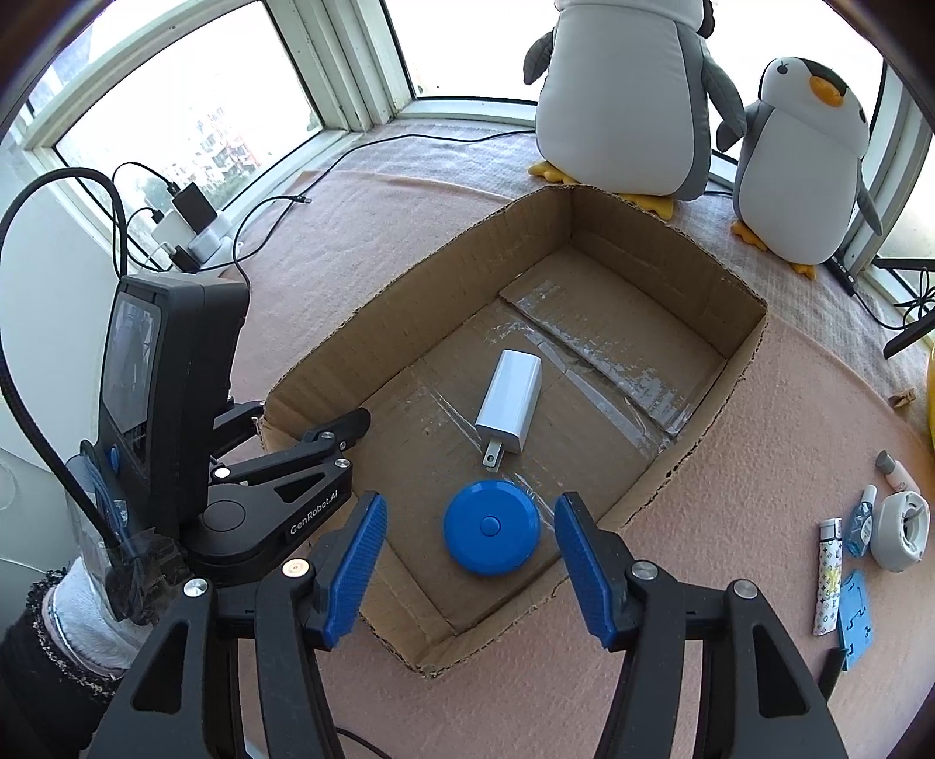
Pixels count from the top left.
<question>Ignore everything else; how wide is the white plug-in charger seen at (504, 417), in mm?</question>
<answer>26 mm</answer>
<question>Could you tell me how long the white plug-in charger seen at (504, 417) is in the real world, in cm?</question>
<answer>6.5 cm</answer>
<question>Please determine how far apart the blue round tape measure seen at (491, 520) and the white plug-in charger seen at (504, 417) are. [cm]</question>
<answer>5.3 cm</answer>
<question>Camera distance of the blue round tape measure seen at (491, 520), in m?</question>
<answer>0.178 m</answer>
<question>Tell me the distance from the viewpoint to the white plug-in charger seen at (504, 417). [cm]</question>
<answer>18.2 cm</answer>
